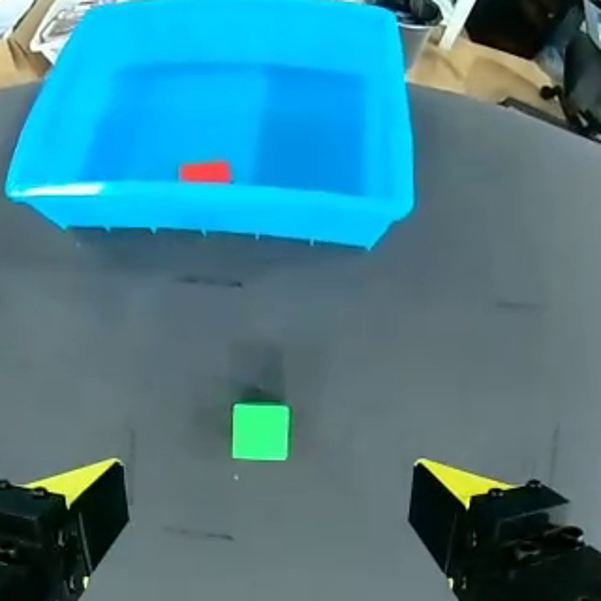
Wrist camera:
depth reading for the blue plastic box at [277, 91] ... 10.2 inches.
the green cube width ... 1.1 inches.
